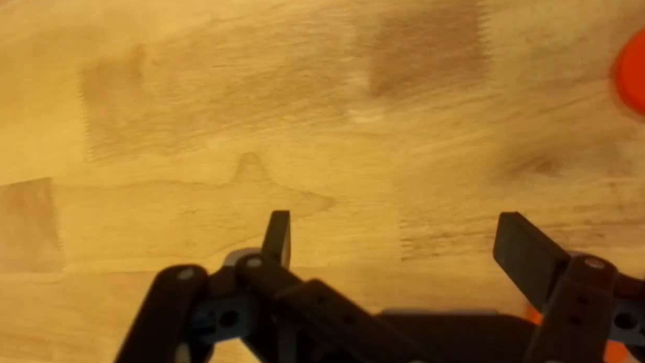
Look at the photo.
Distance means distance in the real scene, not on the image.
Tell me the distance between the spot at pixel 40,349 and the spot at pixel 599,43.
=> 17.4 inches
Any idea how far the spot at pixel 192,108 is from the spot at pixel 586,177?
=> 8.5 inches
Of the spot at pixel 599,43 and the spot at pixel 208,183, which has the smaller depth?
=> the spot at pixel 599,43
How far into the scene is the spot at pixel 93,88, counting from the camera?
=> 10.9 inches
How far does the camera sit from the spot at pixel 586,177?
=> 6.6 inches
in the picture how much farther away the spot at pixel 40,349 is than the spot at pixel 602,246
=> 6.4 inches
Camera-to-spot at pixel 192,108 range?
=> 9.6 inches
